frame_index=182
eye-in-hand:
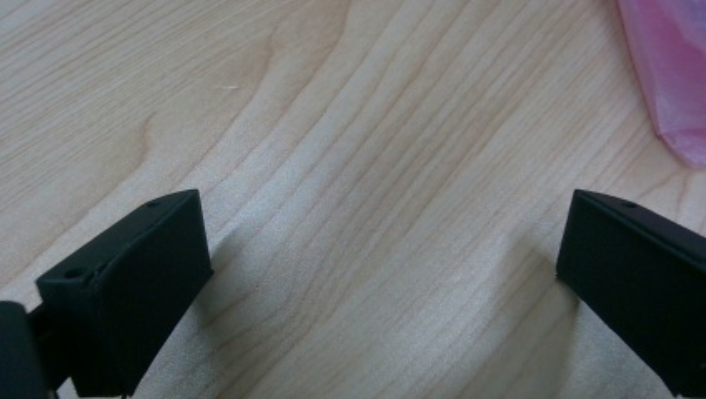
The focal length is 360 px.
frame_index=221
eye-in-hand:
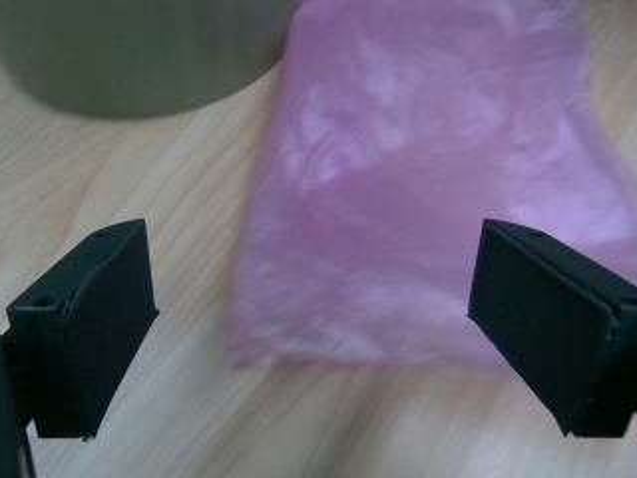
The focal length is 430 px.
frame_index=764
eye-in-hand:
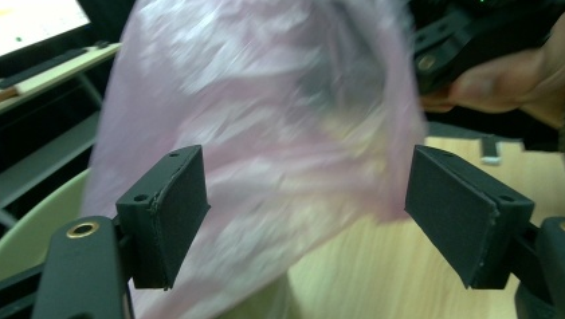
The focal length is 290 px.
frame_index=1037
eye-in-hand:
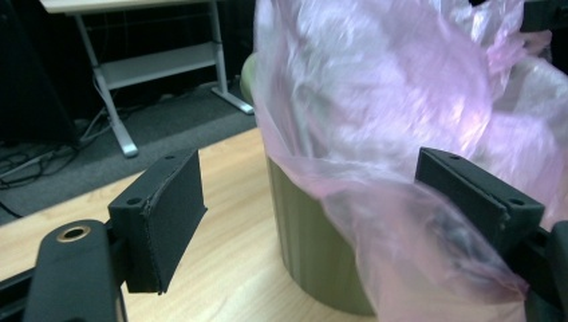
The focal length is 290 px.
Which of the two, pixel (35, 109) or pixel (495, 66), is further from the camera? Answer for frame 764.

Pixel (35, 109).

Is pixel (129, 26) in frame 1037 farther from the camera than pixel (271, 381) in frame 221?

Yes.

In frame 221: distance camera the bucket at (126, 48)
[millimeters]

162 millimetres.

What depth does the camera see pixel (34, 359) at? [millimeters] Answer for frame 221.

62 millimetres.

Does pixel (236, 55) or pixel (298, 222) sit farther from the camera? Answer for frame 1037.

Pixel (236, 55).

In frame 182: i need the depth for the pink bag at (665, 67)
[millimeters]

125 millimetres.

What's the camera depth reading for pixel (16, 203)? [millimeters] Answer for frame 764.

1664 millimetres.

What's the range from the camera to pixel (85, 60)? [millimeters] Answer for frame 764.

1452 millimetres.

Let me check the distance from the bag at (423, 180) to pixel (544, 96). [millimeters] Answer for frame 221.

82 millimetres.

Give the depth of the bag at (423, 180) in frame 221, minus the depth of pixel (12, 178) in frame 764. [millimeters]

-1335 millimetres.

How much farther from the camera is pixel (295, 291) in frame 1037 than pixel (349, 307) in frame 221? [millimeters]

125 millimetres.

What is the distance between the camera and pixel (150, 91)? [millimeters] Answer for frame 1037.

1998 millimetres.

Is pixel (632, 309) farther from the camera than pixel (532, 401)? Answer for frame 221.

No.

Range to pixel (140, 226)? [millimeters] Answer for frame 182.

68 millimetres.

